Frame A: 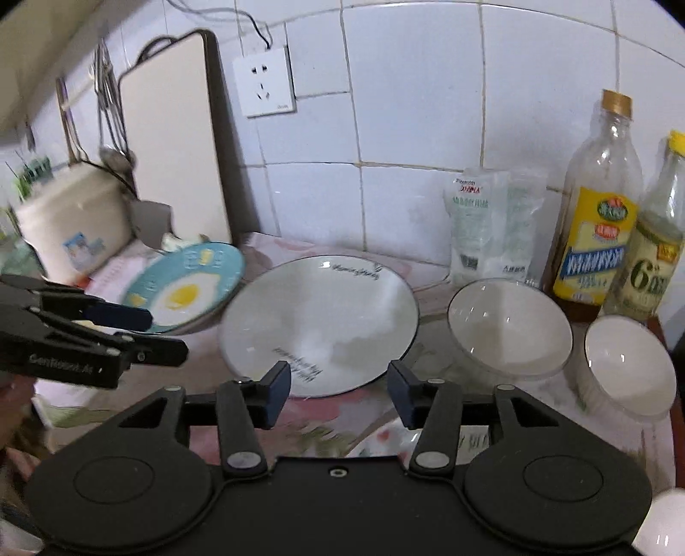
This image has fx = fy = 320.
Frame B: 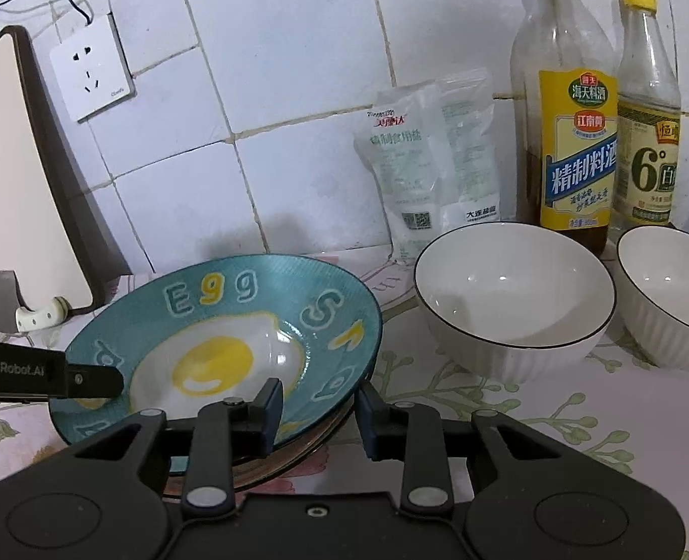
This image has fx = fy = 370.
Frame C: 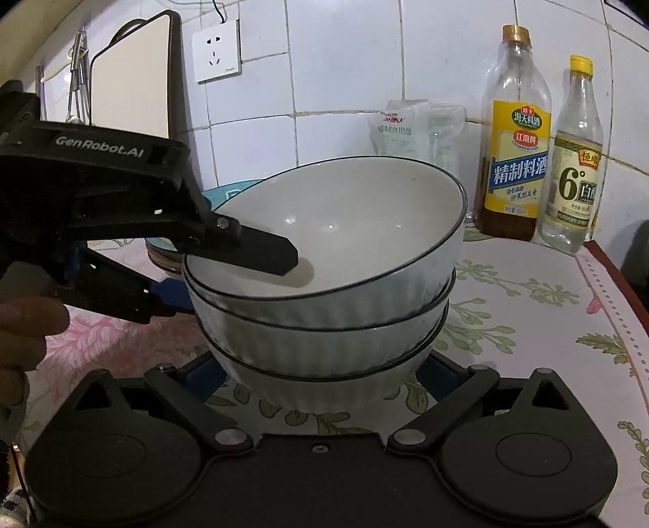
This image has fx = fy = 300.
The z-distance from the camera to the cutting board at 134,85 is 38.2 cm.
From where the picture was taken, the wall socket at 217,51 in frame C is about 34.1 cm away.
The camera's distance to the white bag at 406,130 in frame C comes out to 31.5 cm.
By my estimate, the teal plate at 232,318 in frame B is 23.4 cm from the camera.
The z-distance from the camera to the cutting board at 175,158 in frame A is 44.7 cm.
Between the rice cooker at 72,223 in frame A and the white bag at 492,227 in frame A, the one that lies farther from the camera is the rice cooker.
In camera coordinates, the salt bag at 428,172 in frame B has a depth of 27.8 cm.
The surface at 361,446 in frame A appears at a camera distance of 20.7 cm.
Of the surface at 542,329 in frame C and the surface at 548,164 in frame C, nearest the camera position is the surface at 542,329 in frame C.
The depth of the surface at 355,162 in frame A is 38.1 cm.
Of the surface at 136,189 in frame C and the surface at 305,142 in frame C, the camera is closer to the surface at 136,189 in frame C.
